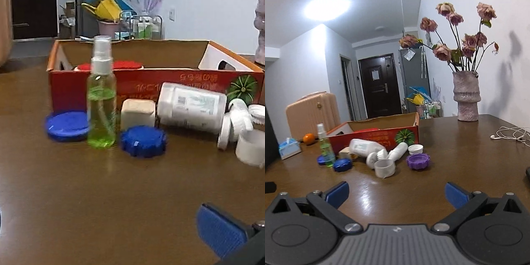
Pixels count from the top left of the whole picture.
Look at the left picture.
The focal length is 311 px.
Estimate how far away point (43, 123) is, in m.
0.422
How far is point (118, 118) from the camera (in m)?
0.426
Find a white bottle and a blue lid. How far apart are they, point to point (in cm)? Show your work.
White bottle: at (191, 108), depth ≈ 35.9 cm
Blue lid: at (144, 142), depth ≈ 34.4 cm
Gap in the image plane ≈ 7.2 cm
Depth gap = 35.9 - 34.4 = 1.5 cm
Distance = √(gap in the image plane² + depth gap²) = √(7.2² + 1.5²) = 7.4 cm
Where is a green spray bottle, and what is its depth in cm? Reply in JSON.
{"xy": [101, 101], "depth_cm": 34.3}
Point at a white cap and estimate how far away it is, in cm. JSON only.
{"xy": [254, 147], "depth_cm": 32.2}
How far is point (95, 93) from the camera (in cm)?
34.0
